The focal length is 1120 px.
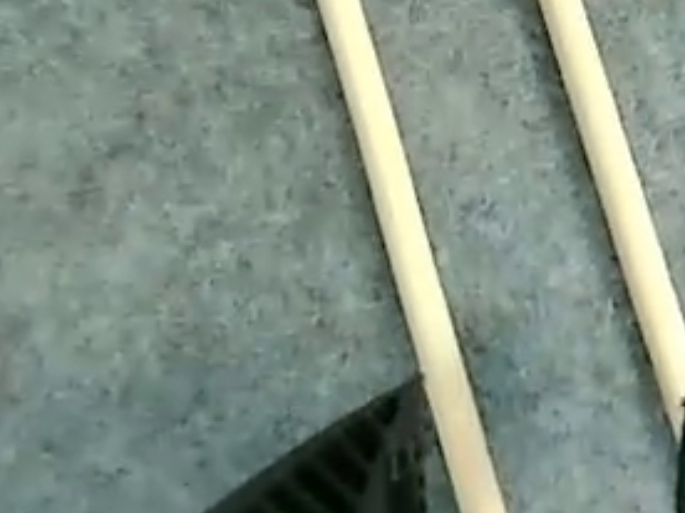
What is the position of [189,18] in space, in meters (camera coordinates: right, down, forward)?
(-0.021, -0.034, 0.162)

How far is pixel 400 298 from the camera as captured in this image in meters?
0.153

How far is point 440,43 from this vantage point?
0.160 meters

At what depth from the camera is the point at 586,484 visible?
0.488 feet

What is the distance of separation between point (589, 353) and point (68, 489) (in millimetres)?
71

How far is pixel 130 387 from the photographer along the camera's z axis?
0.154 metres

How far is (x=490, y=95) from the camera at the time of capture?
15.8cm

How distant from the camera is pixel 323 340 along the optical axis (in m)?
0.154

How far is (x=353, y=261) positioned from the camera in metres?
0.156

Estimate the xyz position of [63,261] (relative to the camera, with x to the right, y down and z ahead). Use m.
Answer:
(-0.037, 0.001, 0.157)

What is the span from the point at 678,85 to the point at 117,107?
0.260 ft

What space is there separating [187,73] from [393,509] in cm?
7.3

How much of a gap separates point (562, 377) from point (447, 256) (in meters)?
0.023

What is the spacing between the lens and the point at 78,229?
0.518 ft

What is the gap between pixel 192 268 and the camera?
15.6 cm

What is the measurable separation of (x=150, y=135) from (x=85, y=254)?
0.061 ft

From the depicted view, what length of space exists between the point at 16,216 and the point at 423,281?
0.056m

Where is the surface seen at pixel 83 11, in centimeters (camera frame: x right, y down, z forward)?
(-3.6, -3.4, 16.3)
